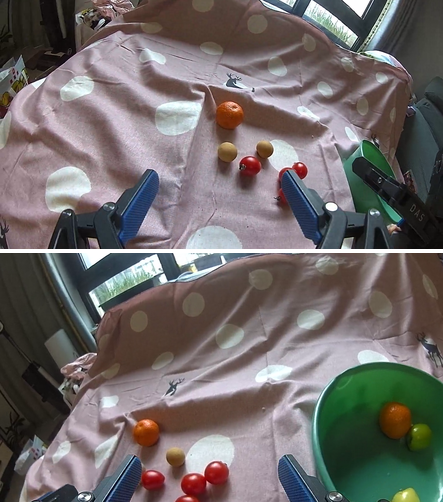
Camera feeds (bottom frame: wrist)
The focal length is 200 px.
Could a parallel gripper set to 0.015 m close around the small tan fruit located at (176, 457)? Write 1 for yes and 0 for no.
0

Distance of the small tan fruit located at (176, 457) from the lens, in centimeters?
24.9 cm

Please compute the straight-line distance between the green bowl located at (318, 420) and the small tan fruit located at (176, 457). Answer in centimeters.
17.9 cm

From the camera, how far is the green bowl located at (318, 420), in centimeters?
14.1 cm

